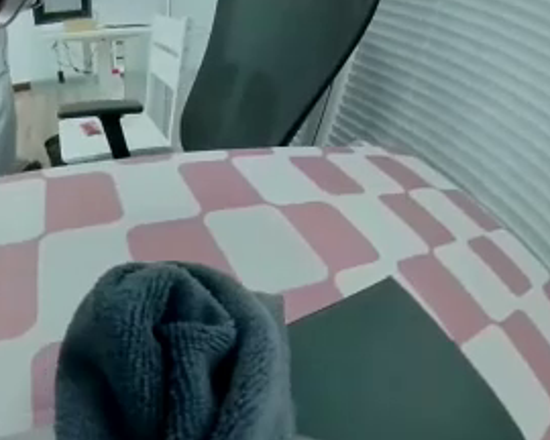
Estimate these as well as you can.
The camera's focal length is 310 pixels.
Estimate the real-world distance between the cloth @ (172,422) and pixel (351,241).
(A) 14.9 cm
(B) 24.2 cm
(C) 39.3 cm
B
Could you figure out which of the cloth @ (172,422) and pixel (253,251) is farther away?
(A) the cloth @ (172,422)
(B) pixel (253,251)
B
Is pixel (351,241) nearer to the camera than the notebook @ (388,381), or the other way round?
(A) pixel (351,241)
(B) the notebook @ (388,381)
B
